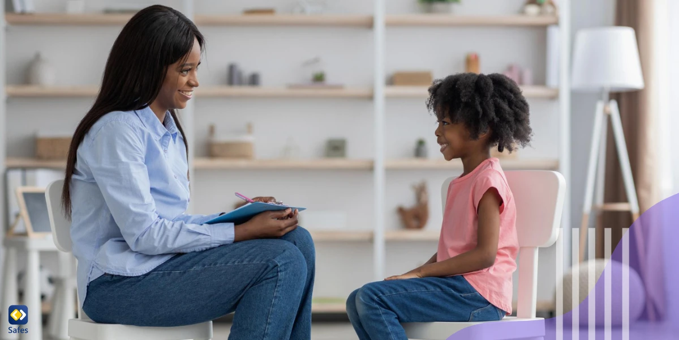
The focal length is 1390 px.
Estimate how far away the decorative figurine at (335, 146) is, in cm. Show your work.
Opposite edges: (324, 148), (346, 148)
Actual size ≈ 11.9 cm
Size in the image = 346 - 324 = 22 px
Depth = focal length * actual size / size in the image = 1390 * 11.9 / 22 = 751.9 cm
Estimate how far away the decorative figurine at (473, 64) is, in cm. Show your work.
Opposite edges: (472, 52), (472, 72)
Actual size ≈ 11.2 cm
Size in the image = 72 - 52 = 20 px
Depth = focal length * actual size / size in the image = 1390 * 11.2 / 20 = 778.4 cm
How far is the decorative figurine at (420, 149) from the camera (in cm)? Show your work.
Opposite edges: (420, 138), (420, 158)
Actual size ≈ 11.1 cm
Size in the image = 158 - 138 = 20 px
Depth = focal length * actual size / size in the image = 1390 * 11.1 / 20 = 771.5 cm
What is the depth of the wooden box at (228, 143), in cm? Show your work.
Opposite edges: (207, 140), (254, 140)
Actual size ≈ 24.9 cm
Size in the image = 254 - 207 = 47 px
Depth = focal length * actual size / size in the image = 1390 * 24.9 / 47 = 736.4 cm
